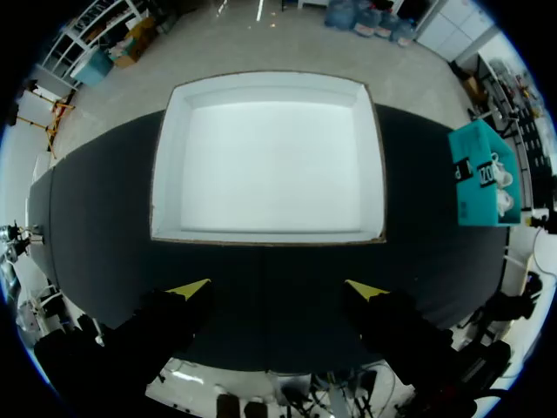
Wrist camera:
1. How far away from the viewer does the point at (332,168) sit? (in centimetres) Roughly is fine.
35cm
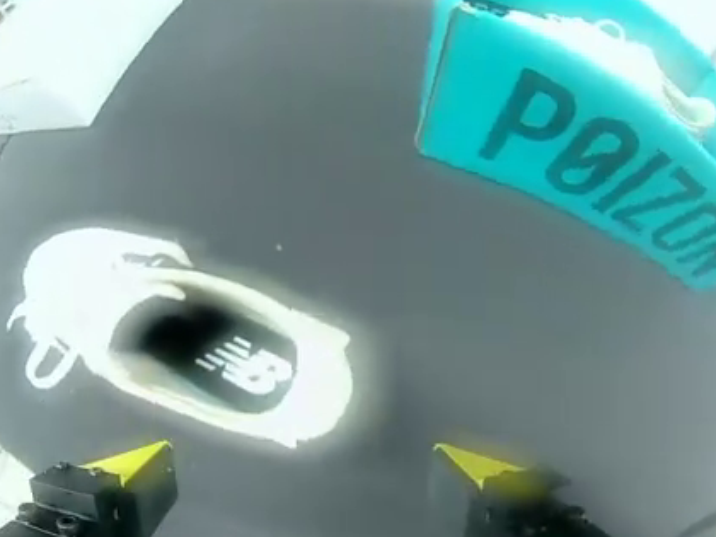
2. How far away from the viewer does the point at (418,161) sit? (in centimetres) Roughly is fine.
31cm
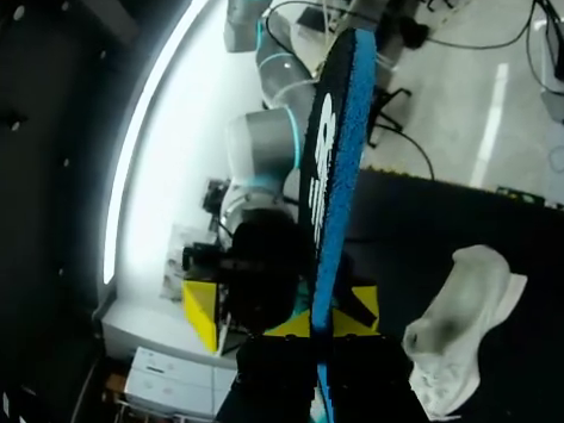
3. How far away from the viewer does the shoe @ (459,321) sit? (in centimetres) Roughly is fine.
26cm
